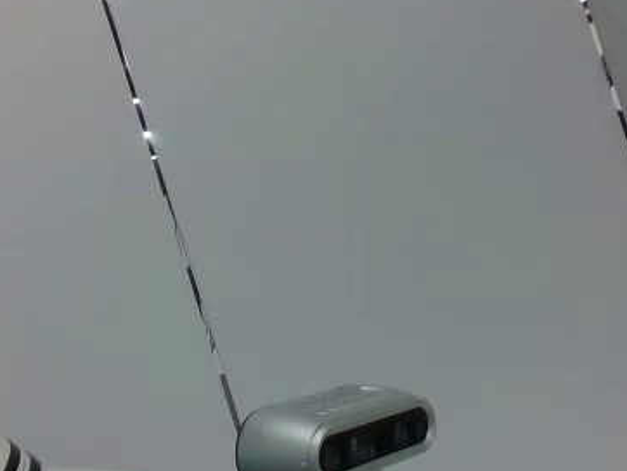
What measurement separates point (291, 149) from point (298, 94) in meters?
0.047

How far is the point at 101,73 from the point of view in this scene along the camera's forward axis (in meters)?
0.848

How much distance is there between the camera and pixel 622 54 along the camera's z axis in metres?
0.894

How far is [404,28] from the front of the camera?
0.899 meters

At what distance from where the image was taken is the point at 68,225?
0.829m

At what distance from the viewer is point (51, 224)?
82.7 centimetres

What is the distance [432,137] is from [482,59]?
0.272 feet

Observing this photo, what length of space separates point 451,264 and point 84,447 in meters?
0.334

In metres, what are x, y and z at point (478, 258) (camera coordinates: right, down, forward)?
(0.141, 0.020, 0.893)

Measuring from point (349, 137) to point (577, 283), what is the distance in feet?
0.772

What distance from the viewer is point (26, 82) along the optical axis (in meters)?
0.836

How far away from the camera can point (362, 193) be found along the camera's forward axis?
2.887ft

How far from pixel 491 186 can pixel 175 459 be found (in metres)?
0.349

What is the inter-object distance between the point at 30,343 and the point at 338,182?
0.278m

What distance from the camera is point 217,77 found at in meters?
0.867

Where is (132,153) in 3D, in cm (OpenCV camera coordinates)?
(-14.5, -6.6, 84.6)

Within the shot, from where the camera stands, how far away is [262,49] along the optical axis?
876mm

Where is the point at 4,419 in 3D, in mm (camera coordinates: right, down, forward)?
(-235, 140, 802)
